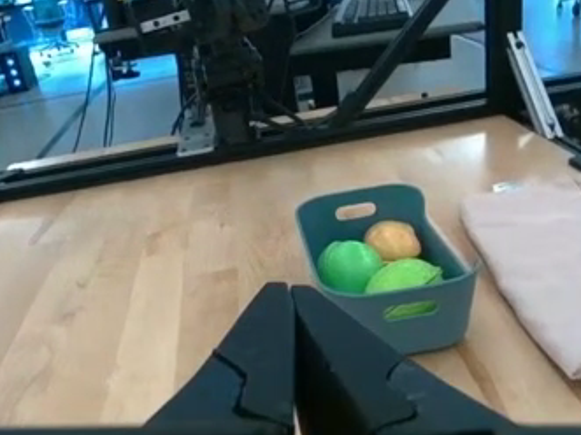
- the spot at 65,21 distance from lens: 452.2 cm
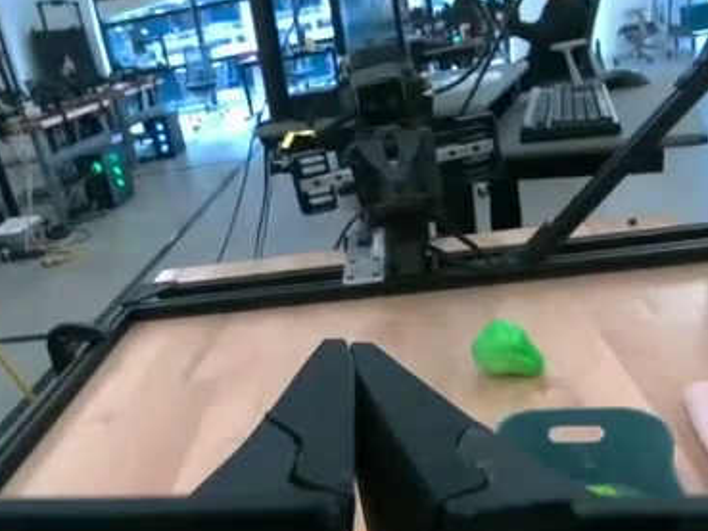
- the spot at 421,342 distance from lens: 65.1 cm
